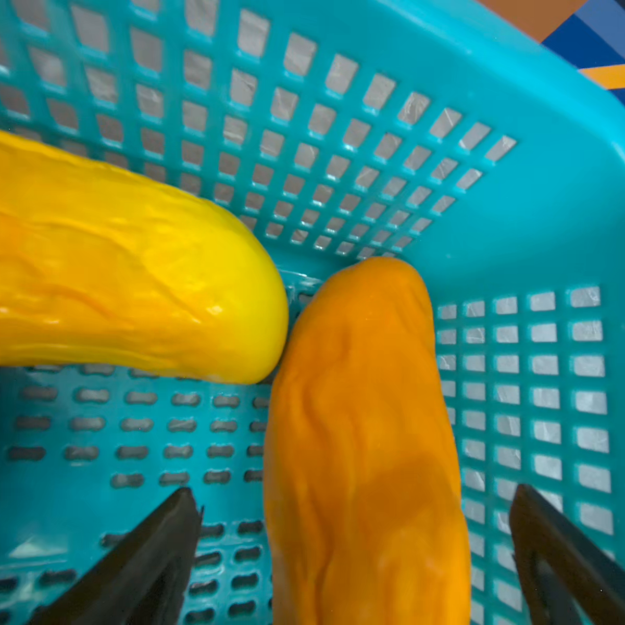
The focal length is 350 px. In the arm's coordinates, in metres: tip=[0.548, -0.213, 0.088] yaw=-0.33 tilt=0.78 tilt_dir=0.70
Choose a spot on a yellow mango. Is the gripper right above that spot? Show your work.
Yellow mango: pixel (39, 257)
Going straight down, the gripper lands at: (350, 500)
Gap right in the picture ≈ -0.076 m
Gap up in the picture ≈ 0.059 m
Picture right, in the arm's axes = (cos(yaw), sin(yaw)) = (cos(-0.33), sin(-0.33)) = (0.946, -0.324)
Picture up, in the arm's axes = (-sin(yaw), cos(yaw)) = (0.324, 0.946)
Move = gap right × picture right + gap up × picture up = -0.076 × (0.946, -0.324) + 0.059 × (0.324, 0.946) = (-0.053, 0.080) m
New position = tip + move = (0.548, -0.213) + (-0.053, 0.080) = (0.495, -0.133) m
Distance to move = √((-0.053)² + 0.080²) = 0.096 m
Lined up (within 0.02 m)? 0.096 ≥ 0.02, so no
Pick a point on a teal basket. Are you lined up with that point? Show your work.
Teal basket: pixel (383, 128)
Going straight down, the gripper lands at: (350, 500)
Gap right in the picture ≈ 0.001 m
Gap up in the picture ≈ 0.096 m
Picture right, in the arm's axes = (cos(yaw), sin(yaw)) = (cos(-0.33), sin(-0.33)) = (0.946, -0.324)
Picture up, in the arm's axes = (-sin(yaw), cos(yaw)) = (0.324, 0.946)
Move = gap right × picture right + gap up × picture up = 0.001 × (0.946, -0.324) + 0.096 × (0.324, 0.946) = (0.032, 0.090) m
New position = tip + move = (0.548, -0.213) + (0.032, 0.090) = (0.580, -0.123) m
Distance to move = √(0.032² + 0.090²) = 0.096 m
Lined up (within 0.02 m)? 0.096 ≥ 0.02, so no
